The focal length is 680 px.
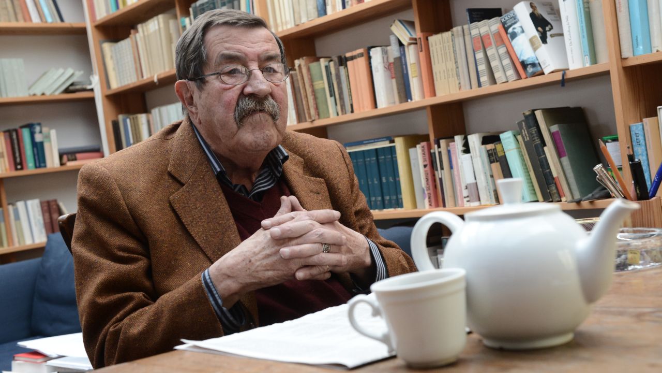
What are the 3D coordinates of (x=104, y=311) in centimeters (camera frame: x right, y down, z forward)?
(-43, 24, 130)

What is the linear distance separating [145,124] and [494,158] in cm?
253

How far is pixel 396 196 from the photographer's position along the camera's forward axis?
2906mm

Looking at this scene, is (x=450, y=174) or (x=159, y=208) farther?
(x=450, y=174)

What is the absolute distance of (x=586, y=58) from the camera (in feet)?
7.04

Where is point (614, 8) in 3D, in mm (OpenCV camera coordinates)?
(845, -530, 2029)

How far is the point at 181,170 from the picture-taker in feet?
5.05

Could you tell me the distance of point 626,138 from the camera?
2.06 m

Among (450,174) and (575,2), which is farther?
(450,174)

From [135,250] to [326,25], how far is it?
6.34ft

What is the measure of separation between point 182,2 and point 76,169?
145 centimetres

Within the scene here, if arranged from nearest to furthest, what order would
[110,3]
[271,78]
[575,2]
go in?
[271,78]
[575,2]
[110,3]

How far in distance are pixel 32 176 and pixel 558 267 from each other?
4.49 meters

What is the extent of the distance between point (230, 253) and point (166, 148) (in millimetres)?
412

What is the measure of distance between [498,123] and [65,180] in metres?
3.18

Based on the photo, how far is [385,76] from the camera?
2.82m

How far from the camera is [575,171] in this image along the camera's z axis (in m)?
2.22

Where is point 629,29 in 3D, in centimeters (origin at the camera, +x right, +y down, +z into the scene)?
(89, -46, 202)

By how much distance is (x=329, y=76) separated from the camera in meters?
3.05

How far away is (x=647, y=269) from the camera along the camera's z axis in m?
1.04

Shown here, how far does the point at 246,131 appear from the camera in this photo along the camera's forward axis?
5.30ft

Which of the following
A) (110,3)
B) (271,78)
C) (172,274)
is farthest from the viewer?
(110,3)

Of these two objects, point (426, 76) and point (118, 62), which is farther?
point (118, 62)
